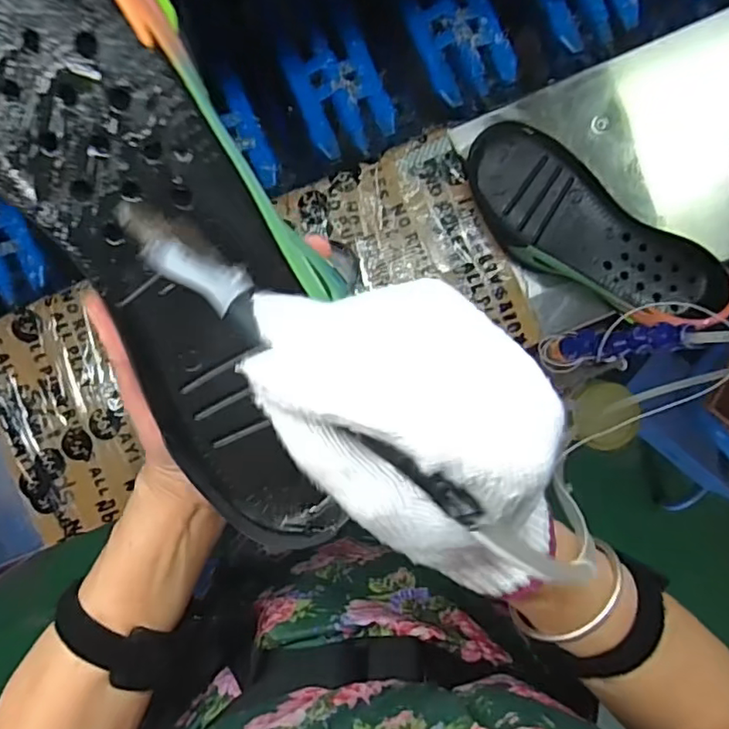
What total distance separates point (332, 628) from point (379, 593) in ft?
0.167

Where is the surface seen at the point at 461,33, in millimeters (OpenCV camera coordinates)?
(103, -352, 636)

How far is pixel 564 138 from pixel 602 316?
0.188 m

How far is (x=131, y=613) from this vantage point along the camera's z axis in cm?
31.4

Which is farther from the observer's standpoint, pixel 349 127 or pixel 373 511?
pixel 349 127

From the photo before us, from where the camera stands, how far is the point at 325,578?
1.365 ft

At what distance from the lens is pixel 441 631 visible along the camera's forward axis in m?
0.356

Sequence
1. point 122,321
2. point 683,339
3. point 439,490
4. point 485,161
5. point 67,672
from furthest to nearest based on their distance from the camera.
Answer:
point 485,161 → point 683,339 → point 67,672 → point 122,321 → point 439,490

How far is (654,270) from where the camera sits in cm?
59.5

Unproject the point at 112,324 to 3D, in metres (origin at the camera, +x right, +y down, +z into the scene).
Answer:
(-0.108, -0.017, 0.247)

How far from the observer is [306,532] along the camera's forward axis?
11.87 inches

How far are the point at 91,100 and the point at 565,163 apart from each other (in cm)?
50.0

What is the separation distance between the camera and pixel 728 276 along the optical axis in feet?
1.879

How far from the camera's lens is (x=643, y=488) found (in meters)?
1.386

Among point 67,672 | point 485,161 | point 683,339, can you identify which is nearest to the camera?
point 67,672

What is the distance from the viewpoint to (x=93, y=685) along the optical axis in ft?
1.008

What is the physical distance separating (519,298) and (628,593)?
372mm

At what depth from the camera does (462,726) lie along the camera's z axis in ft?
0.769

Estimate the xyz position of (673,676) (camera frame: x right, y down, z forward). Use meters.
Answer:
(0.161, 0.163, 0.308)

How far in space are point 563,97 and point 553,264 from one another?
0.583ft

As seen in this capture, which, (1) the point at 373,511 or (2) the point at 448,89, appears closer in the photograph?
(1) the point at 373,511

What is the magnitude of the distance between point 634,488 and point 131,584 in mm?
1343

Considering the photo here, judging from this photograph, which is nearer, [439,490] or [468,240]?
[439,490]
